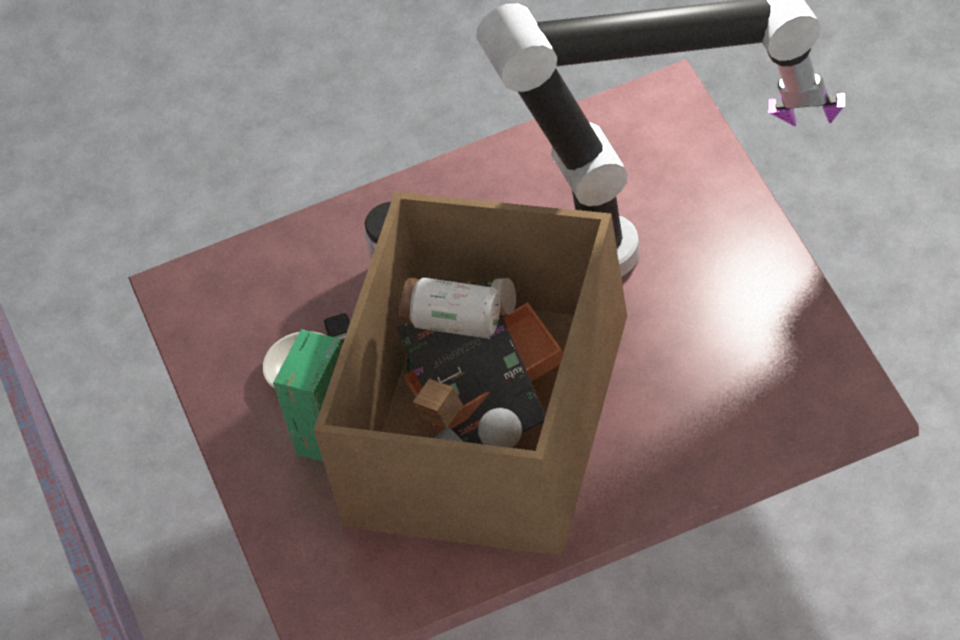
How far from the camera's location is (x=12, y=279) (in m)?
5.173

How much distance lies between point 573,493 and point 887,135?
1.563 m

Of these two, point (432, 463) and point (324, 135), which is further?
point (324, 135)

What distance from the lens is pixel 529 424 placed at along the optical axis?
3790mm

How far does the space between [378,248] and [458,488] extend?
14.14 inches

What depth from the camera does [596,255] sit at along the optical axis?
3761 mm

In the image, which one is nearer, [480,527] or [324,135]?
[480,527]

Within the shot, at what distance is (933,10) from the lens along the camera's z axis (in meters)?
5.268

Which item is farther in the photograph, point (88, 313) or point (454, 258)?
point (88, 313)

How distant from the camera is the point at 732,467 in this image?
379.3 cm

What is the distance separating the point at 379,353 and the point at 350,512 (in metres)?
0.222

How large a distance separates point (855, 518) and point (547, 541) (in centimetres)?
102.8

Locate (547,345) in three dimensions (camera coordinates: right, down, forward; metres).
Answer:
(0.091, 0.034, 3.863)

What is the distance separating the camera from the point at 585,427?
149.29 inches

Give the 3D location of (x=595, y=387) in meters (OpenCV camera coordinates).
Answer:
(0.153, 0.090, 3.824)

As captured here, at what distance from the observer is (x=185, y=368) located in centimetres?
402.3

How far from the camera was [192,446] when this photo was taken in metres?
4.885

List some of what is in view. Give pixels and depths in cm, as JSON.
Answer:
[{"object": "jar", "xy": [450, 307], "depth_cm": 376.2}, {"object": "cube", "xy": [437, 403], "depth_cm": 373.2}]
